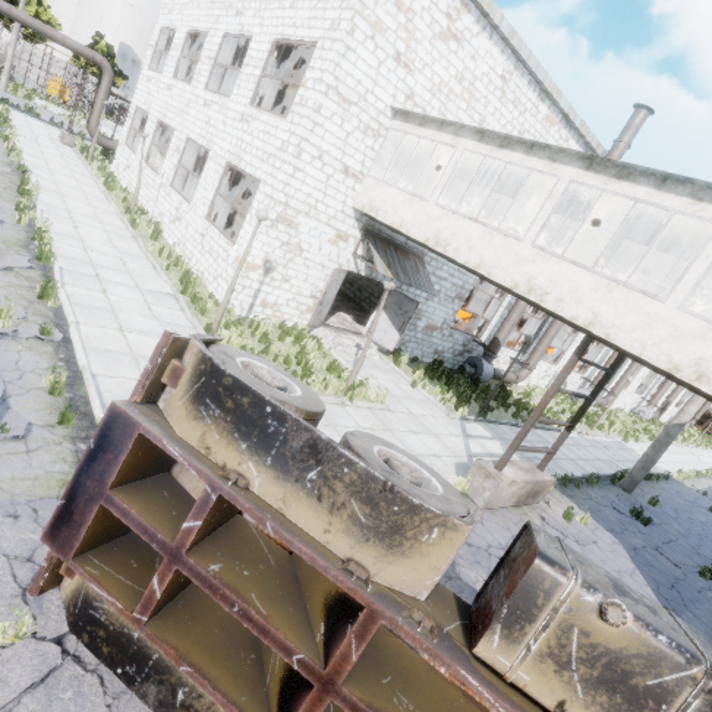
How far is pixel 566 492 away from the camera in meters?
14.4

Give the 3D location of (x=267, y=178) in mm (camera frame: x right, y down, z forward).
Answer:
(-2628, -5235, 13860)

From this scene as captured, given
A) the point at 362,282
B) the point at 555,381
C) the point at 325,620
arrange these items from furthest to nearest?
the point at 362,282 > the point at 555,381 > the point at 325,620

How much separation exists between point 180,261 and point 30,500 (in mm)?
12021

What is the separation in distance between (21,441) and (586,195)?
14077 millimetres

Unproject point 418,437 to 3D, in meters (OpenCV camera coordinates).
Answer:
(1.67, 2.21, 12.70)

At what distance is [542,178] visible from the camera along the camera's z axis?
14031 mm

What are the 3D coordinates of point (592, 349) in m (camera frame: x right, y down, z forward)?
(16.41, -0.43, 32.99)

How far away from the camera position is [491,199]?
18.4 m

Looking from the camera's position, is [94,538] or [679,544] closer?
[94,538]

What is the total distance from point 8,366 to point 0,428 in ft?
6.11

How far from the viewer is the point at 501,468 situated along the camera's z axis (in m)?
10.8

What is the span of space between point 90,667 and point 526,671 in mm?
3675

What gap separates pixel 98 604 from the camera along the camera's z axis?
3994 mm

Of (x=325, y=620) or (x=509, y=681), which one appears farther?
(x=325, y=620)

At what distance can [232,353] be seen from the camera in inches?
179

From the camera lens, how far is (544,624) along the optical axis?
3.06 metres

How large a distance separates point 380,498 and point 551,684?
1600 millimetres

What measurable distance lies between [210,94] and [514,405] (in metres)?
18.2

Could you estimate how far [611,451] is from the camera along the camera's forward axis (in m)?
23.0

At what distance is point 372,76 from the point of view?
13261 millimetres

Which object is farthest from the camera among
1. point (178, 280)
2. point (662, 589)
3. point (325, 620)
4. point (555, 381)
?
point (178, 280)

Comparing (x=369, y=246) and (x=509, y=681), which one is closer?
(x=509, y=681)
